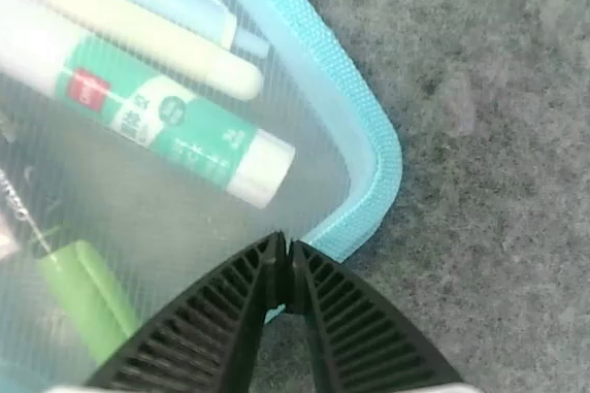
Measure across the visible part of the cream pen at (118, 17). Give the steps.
Actual size ≈ 1.2 cm
Edge pixels: (109, 38), (127, 1)
Size in pixels = √((127 − 109)² + (38 − 1)²) = 41 px
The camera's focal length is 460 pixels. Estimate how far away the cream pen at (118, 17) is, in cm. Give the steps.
Depth = focal length × actual size ÷ size in pixels = 460 × 1.2 ÷ 41 = 13.5 cm
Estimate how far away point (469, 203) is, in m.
0.151
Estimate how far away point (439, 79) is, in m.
0.154
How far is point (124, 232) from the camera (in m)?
0.127
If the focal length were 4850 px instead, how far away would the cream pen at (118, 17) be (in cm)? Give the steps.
Depth = focal length × actual size ÷ size in pixels = 4850 × 1.2 ÷ 41 = 142.0 cm
